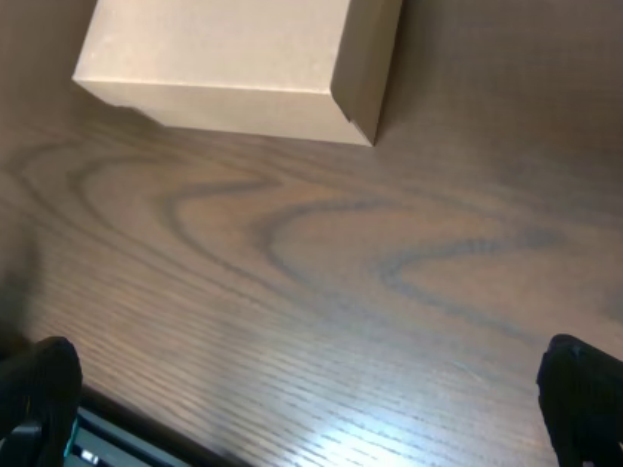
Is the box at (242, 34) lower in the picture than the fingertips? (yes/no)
No.

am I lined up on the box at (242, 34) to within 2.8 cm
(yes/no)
No

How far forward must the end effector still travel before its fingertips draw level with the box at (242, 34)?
In the gripper's forward direction, the gap from the tips to the box at (242, 34) measures 23.0 cm.

